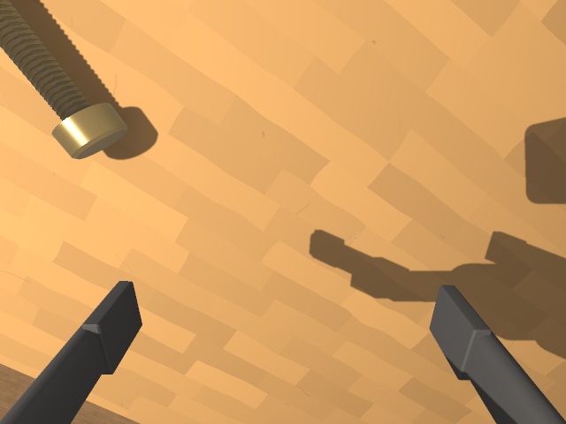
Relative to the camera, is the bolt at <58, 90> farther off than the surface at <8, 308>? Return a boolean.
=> False
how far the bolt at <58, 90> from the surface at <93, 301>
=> Approx. 17.0 cm
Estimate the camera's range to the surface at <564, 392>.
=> Approx. 29.4 cm
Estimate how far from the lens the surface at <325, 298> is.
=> Approx. 25.6 cm
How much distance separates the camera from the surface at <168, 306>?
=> Approx. 25.9 cm
